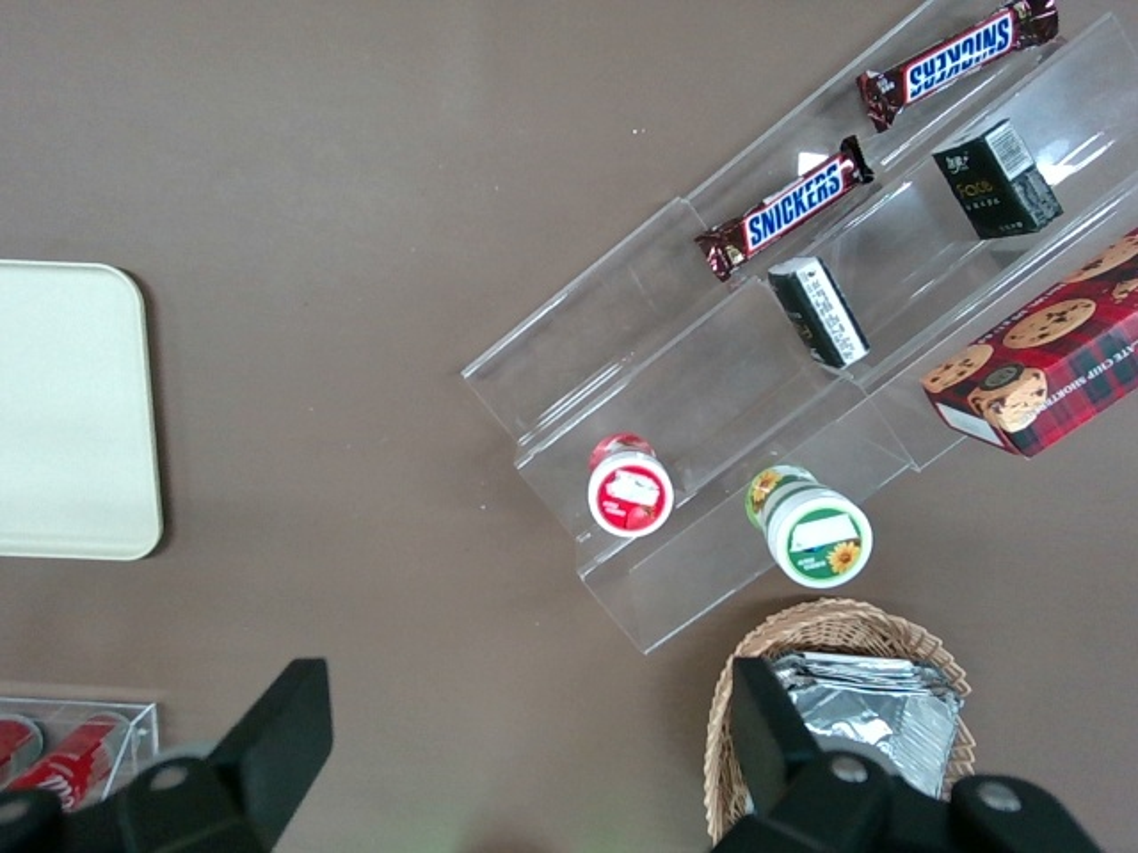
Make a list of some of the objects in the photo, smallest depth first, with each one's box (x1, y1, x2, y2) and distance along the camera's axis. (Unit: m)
1. green white jar: [745, 466, 873, 588], 0.370 m
2. red white jar: [589, 434, 674, 538], 0.403 m
3. chocolate bar: [768, 258, 868, 368], 0.435 m
4. chocolate bar: [695, 137, 873, 281], 0.504 m
5. clear plastic bin: [578, 382, 912, 652], 0.572 m
6. silver foil packet: [772, 652, 964, 798], 0.583 m
7. clear plastic bin: [516, 16, 1138, 537], 0.585 m
8. clear plastic bin: [464, 0, 1056, 444], 0.587 m
9. clear acrylic rack: [464, 0, 1138, 652], 0.592 m
10. wicker basket: [704, 599, 974, 842], 0.625 m

